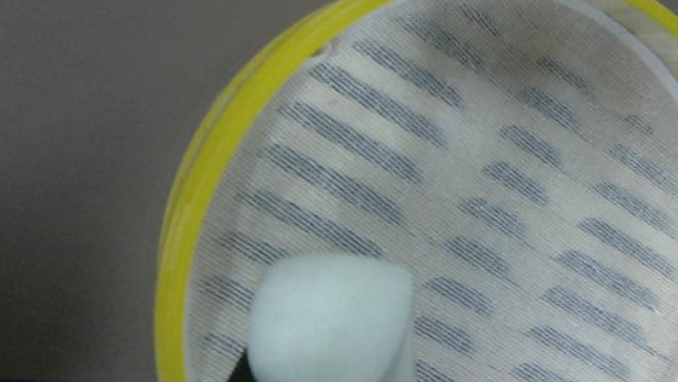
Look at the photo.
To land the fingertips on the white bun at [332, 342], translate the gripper 0.033 m to the left, 0.012 m up and 0.019 m back.
